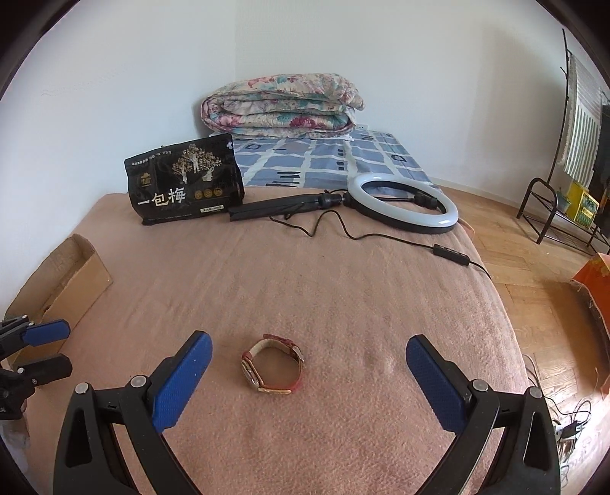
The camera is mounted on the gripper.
Question: Depth to the point at (279, 342), please. Report lengths in inches.
Answer: around 9 inches

Question: the depth at the point at (318, 251), in inches?
Answer: around 14 inches

Question: The point at (241, 69) — depth, in inches?
Answer: around 43 inches

Question: If I'm looking through this camera, how far away is the point at (431, 143), in inches?
Answer: around 50 inches

Question: What's the spatial distance between the point at (318, 251) and the point at (279, 342), in inches?
Answer: around 6 inches

Question: what depth is the point at (326, 370) at
Report lengths in inches.
Answer: around 8 inches

